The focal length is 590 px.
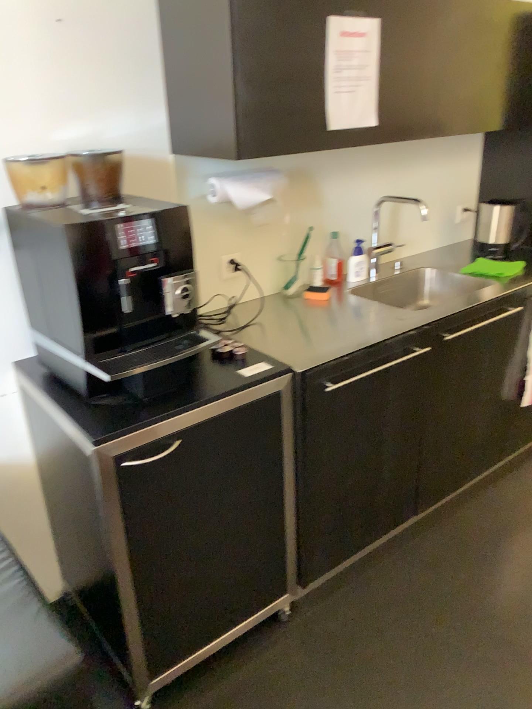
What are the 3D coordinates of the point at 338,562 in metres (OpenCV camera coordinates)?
(0.26, 0.77, 2.10)

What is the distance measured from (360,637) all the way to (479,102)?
6.26ft

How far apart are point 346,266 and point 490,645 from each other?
1.44 m

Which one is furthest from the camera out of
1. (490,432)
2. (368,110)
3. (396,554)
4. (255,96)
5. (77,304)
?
(490,432)

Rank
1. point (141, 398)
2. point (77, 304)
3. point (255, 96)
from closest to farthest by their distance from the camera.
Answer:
1. point (77, 304)
2. point (141, 398)
3. point (255, 96)

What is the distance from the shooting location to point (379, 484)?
2.05 metres

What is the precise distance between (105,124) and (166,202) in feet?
0.91

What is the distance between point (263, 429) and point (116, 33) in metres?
1.18

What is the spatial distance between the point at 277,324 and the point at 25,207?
2.86ft

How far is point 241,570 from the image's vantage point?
5.73 feet

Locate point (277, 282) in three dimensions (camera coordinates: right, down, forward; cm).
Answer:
(5, -25, 229)

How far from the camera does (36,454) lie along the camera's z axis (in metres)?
1.84

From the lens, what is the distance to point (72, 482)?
6.15 ft

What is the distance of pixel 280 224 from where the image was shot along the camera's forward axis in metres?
2.22

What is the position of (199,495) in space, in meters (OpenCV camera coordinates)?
(-0.17, 0.39, 1.55)

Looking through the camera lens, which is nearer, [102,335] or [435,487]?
[102,335]

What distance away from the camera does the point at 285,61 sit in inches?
63.2

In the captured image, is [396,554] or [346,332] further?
[396,554]

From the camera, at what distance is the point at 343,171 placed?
7.70 ft

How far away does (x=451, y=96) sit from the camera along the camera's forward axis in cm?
207

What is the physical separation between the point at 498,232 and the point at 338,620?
1.73m

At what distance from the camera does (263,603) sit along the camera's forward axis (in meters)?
1.87

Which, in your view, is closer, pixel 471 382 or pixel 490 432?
pixel 471 382
